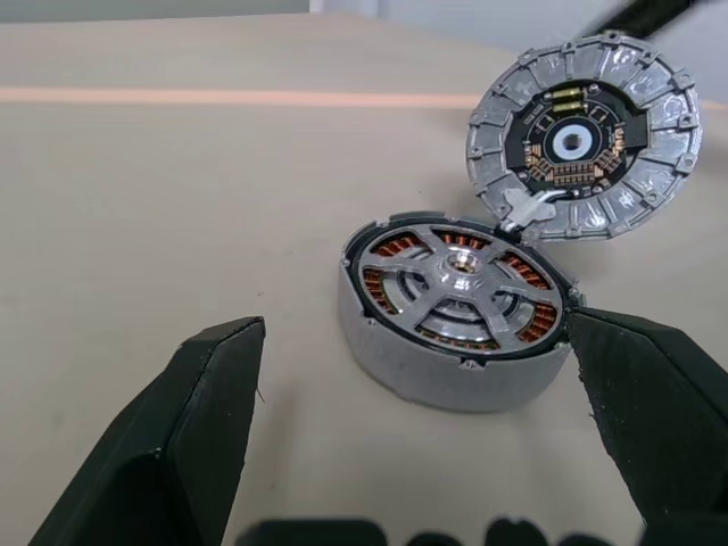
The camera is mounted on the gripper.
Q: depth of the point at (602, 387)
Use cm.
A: About 9.0 cm
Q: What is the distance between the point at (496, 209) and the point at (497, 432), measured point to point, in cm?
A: About 9.3 cm
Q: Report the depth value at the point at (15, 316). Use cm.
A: About 16.2 cm
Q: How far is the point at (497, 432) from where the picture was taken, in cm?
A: About 14.7 cm
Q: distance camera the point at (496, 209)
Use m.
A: About 0.193 m
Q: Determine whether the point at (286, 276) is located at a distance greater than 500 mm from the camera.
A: No
